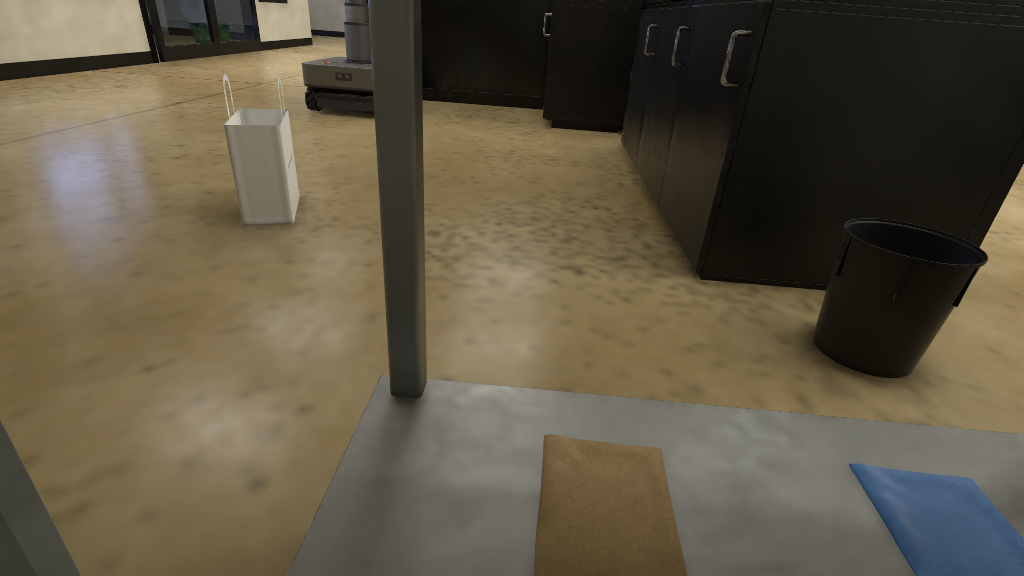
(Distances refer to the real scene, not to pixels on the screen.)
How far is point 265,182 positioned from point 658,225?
126.6 centimetres

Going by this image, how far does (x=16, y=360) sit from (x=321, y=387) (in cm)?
56.1

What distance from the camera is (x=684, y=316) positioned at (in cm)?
124.3

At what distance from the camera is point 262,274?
129.3cm

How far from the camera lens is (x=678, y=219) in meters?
1.630

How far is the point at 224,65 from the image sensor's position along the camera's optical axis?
5012mm

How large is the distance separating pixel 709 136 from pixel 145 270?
148.9 centimetres

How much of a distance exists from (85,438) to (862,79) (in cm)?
165.3

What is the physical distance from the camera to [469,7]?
3603mm

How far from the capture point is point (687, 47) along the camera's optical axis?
5.581ft

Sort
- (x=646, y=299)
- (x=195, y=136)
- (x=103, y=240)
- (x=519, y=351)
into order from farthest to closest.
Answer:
1. (x=195, y=136)
2. (x=103, y=240)
3. (x=646, y=299)
4. (x=519, y=351)

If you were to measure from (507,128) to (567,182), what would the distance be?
44.12 inches

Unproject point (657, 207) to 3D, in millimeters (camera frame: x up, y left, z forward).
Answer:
(307, -555, 1974)

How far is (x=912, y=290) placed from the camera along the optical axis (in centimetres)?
96.7

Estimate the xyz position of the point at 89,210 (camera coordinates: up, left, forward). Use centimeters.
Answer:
(23.8, 129.5, 158.6)

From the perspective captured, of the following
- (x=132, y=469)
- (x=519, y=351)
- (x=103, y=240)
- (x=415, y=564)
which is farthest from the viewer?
(x=103, y=240)

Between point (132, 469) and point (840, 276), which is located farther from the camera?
point (840, 276)

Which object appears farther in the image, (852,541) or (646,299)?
(646,299)

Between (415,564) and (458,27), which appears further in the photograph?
(458,27)

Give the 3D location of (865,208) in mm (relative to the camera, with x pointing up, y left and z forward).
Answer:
(201, -894, 1309)

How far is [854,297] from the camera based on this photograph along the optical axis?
3.419ft

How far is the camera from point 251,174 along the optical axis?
1497 millimetres

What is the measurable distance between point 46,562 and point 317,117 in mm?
3011
